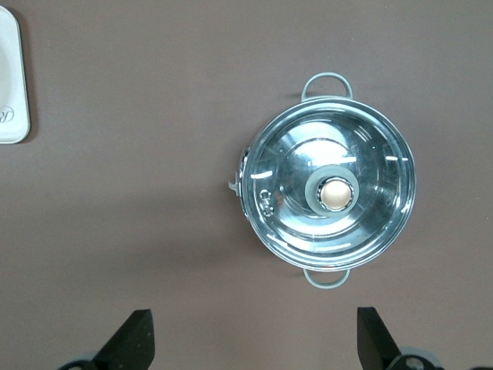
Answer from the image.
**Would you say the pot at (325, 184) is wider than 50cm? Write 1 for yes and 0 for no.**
0

